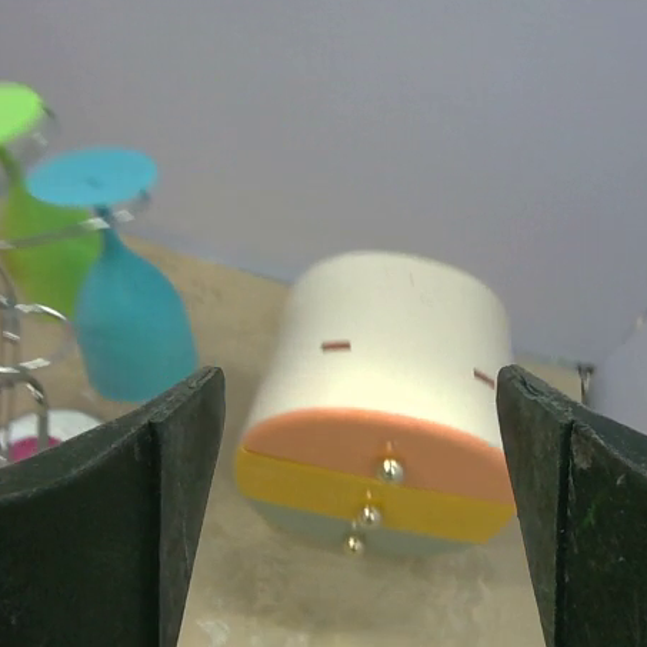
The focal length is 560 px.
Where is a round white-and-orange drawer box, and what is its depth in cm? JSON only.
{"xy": [372, 449], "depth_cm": 39.5}
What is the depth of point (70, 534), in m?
0.073
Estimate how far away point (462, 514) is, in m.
0.447
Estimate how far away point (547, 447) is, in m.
0.110
